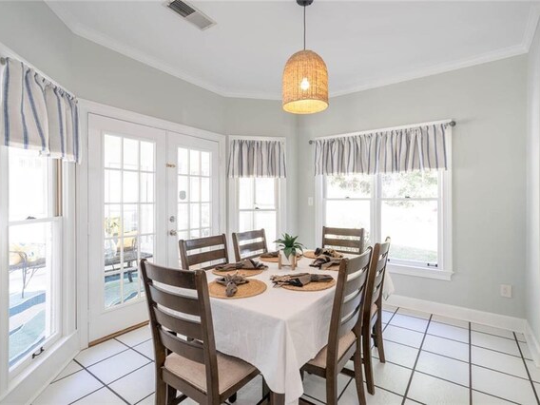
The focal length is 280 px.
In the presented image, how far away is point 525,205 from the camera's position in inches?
104

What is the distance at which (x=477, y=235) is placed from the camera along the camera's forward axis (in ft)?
9.46

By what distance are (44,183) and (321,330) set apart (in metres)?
2.26

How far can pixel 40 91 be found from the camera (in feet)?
6.32

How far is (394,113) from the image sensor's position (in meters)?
3.36

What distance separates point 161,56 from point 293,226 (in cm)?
264

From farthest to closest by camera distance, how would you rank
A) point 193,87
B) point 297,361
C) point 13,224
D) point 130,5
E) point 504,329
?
point 193,87 > point 504,329 > point 130,5 > point 13,224 > point 297,361

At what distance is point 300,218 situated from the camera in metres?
4.16

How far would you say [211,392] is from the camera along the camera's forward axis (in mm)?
1219

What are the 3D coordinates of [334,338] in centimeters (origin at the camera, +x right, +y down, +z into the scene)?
(32, 68, 140)

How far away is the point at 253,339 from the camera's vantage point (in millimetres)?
1348

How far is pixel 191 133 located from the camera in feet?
11.2

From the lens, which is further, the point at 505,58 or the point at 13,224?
the point at 505,58

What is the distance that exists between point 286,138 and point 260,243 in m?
1.83

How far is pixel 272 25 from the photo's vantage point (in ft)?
7.88

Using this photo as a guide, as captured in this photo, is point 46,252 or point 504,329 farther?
point 504,329

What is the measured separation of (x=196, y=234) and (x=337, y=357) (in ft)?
8.11

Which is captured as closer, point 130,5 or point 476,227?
point 130,5

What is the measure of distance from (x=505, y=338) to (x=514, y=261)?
28.8 inches

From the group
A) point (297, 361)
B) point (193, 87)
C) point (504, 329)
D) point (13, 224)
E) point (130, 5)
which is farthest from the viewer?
point (193, 87)

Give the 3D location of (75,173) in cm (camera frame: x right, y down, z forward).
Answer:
(-166, -25, 246)

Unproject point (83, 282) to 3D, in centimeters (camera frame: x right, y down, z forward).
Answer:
(-163, 70, 252)

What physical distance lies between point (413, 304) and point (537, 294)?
4.03 ft
